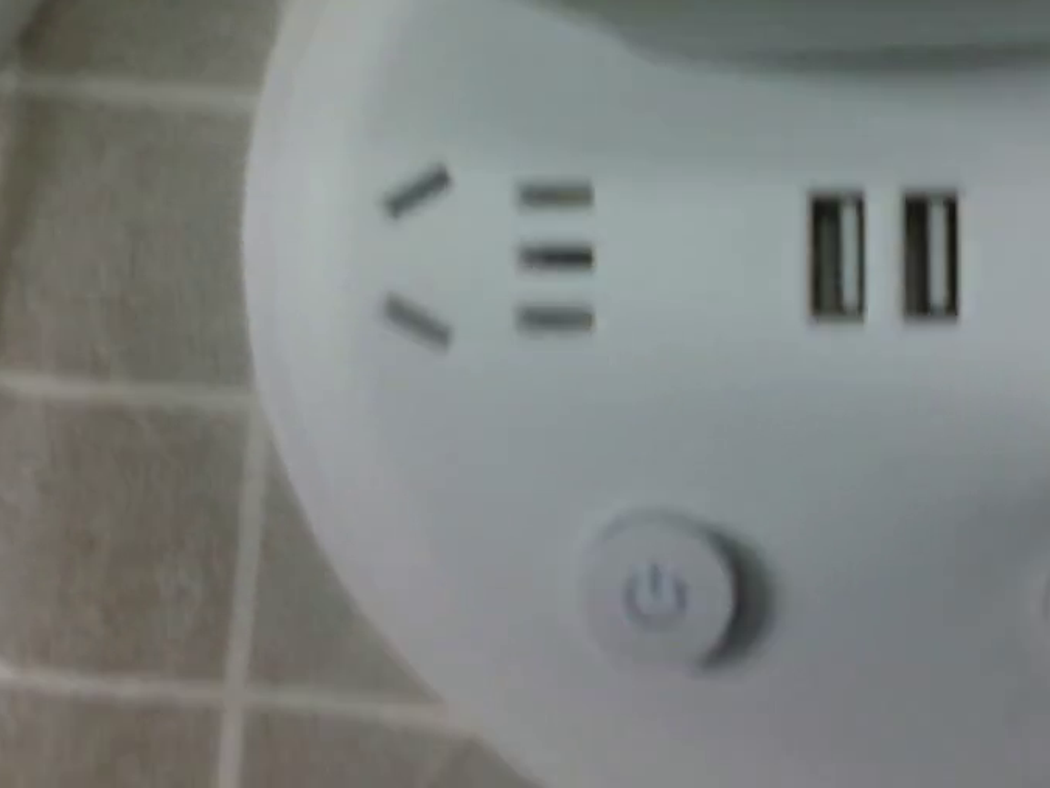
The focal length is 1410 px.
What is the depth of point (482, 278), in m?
0.15
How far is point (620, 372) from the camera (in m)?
0.14
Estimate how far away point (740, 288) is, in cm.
14.3
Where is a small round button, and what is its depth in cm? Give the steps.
Location: (657, 591)
Endpoints: (581, 591), (735, 591)
Span in the image = 735 - 581 = 154 px
Actual span ≈ 1.6 cm
Depth = focal length · actual span / span in the image = 1410 · 1.6 / 154 = 14.6 cm
